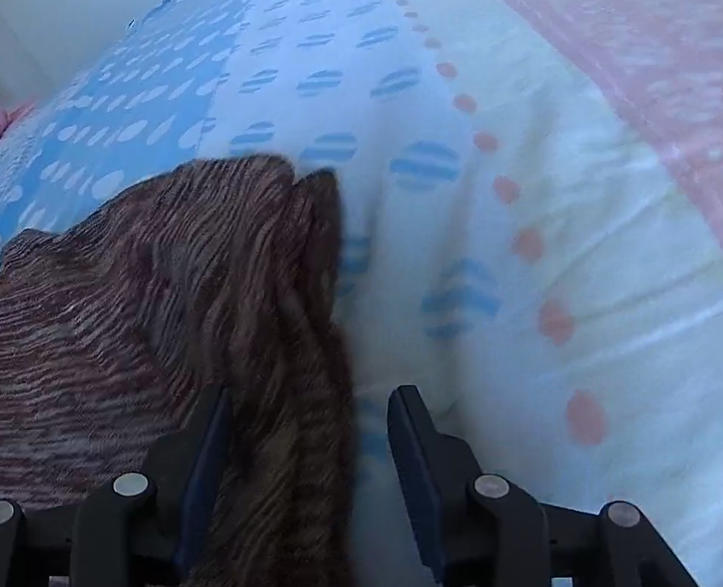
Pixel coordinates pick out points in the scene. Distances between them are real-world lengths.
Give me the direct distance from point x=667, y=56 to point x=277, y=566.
They're about 0.271 m apart.
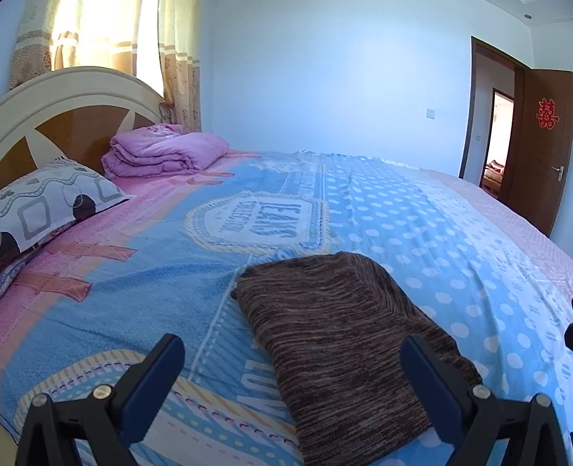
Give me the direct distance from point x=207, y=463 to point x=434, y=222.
They're about 0.691 m apart.
